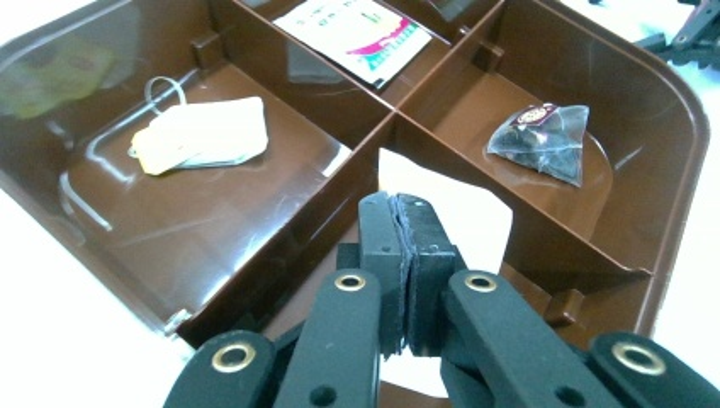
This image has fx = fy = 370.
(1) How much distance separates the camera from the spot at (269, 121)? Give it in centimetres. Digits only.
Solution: 21.2
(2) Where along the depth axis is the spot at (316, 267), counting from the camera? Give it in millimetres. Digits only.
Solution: 179
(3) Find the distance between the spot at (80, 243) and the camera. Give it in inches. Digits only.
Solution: 4.5
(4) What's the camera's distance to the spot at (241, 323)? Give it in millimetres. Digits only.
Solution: 159
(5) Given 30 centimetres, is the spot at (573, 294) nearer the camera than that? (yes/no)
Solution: yes
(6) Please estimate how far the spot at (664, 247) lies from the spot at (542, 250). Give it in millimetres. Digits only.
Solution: 45
